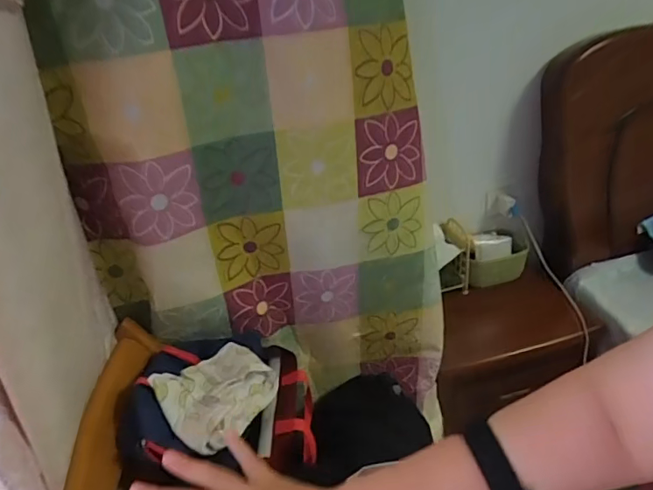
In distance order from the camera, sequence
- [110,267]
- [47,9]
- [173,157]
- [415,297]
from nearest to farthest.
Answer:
1. [47,9]
2. [173,157]
3. [110,267]
4. [415,297]

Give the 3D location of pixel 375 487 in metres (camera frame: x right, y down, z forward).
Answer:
(0.037, 0.185, 0.376)

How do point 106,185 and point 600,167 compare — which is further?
point 600,167

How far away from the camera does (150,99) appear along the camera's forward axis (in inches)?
27.72

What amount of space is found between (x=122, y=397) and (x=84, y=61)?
492mm

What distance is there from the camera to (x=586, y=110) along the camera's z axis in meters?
1.282

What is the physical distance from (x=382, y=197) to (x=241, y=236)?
26.5cm

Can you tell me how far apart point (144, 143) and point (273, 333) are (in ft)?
1.515

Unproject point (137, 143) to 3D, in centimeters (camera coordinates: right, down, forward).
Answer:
(-27.9, -14.9, 73.0)

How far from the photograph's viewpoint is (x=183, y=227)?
0.813 m

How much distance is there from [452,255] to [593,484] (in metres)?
1.118

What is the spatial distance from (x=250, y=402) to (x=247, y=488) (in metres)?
0.306

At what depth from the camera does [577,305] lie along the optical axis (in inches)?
56.98

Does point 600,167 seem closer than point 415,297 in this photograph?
No

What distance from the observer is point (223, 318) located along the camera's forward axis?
93.3 cm

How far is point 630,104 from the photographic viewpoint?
1.361 m

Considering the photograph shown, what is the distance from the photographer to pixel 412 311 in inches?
41.87

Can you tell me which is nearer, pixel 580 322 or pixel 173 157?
pixel 173 157

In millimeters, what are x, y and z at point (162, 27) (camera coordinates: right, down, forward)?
(-234, -310, 704)

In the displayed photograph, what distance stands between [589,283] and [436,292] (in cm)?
69.4

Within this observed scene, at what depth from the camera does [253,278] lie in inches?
36.70

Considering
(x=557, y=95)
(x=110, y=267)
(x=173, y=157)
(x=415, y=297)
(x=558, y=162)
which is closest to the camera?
(x=173, y=157)

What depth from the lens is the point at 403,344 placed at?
3.639 ft
